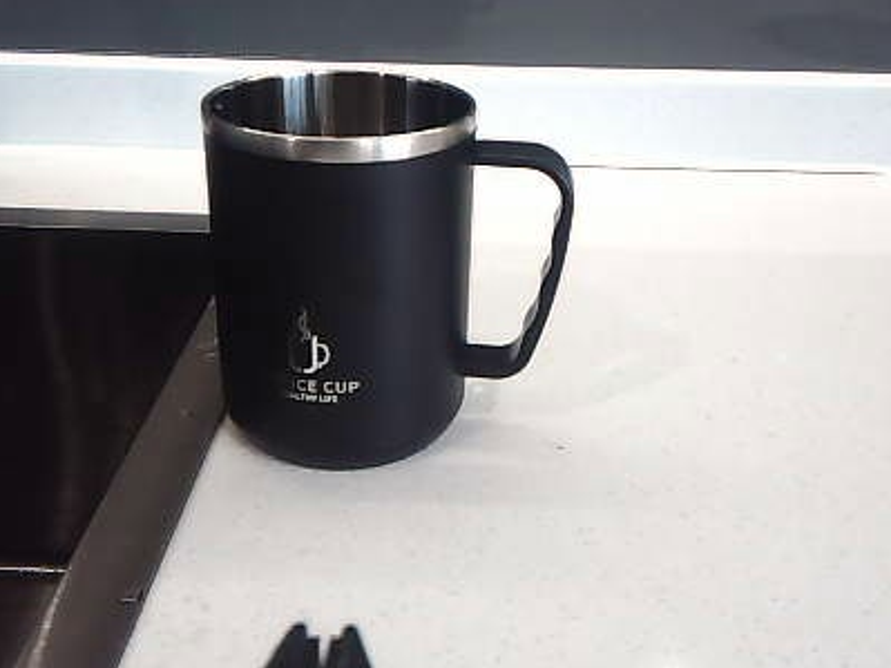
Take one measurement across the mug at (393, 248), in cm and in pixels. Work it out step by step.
True span ≈ 12.6 cm
Endpoints: (382, 73), (408, 454)
Span in the image = √((408 − 382)² + (454 − 73)²) = 382 px
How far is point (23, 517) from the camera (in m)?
0.342
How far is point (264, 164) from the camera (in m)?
0.281
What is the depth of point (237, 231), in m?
0.295
